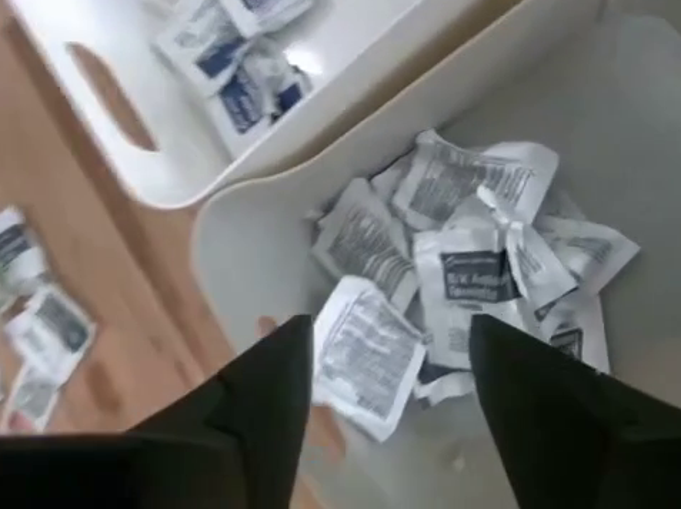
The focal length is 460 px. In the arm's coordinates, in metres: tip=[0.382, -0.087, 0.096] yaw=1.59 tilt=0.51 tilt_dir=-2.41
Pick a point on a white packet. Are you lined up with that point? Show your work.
White packet: pixel (369, 350)
Going straight down, the gripper lands at: (448, 302)
Offset right in the picture ≈ -0.029 m
Offset up in the picture ≈ -0.019 m
Picture right, in the arm's axes = (cos(yaw), sin(yaw)) = (cos(1.59), sin(1.59)) = (-0.019, 1.000)
Picture up, in the arm's axes = (-sin(yaw), cos(yaw)) = (-1.000, -0.019)
Move = offset right × picture right + offset up × picture up = -0.029 × (-0.019, 1.000) + (-0.019) × (-1.000, -0.019) = (0.020, -0.029) m
New position = tip + move = (0.382, -0.087) + (0.020, -0.029) = (0.402, -0.116) m
Distance to move = √(0.020² + (-0.029)²) = 0.035 m
Lined up (within 0.02 m)? 0.035 ≥ 0.02, so no
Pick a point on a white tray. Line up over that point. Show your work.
White tray: pixel (389, 29)
Going straight down, the gripper lands at: (448, 302)
Offset right in the picture ≈ -0.008 m
Offset up in the picture ≈ 0.082 m
Picture right, in the arm's axes = (cos(yaw), sin(yaw)) = (cos(1.59), sin(1.59)) = (-0.019, 1.000)
Picture up, in the arm's axes = (-sin(yaw), cos(yaw)) = (-1.000, -0.019)
Move = offset right × picture right + offset up × picture up = -0.008 × (-0.019, 1.000) + 0.082 × (-1.000, -0.019) = (-0.082, -0.010) m
New position = tip + move = (0.382, -0.087) + (-0.082, -0.010) = (0.300, -0.097) m
Distance to move = √((-0.082)² + (-0.010)²) = 0.083 m
Lined up before the move (within 0.02 m)? 0.083 ≥ 0.02, so no
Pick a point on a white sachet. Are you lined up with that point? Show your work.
White sachet: pixel (511, 168)
Going straight down, the gripper lands at: (448, 302)
Offset right in the picture ≈ 0.023 m
Offset up in the picture ≈ 0.051 m
Picture right, in the arm's axes = (cos(yaw), sin(yaw)) = (cos(1.59), sin(1.59)) = (-0.019, 1.000)
Picture up, in the arm's axes = (-sin(yaw), cos(yaw)) = (-1.000, -0.019)
Move = offset right × picture right + offset up × picture up = 0.023 × (-0.019, 1.000) + 0.051 × (-1.000, -0.019) = (-0.051, 0.022) m
New position = tip + move = (0.382, -0.087) + (-0.051, 0.022) = (0.331, -0.065) m
Distance to move = √((-0.051)² + 0.022²) = 0.056 m
Lined up (within 0.02 m)? 0.056 ≥ 0.02, so no
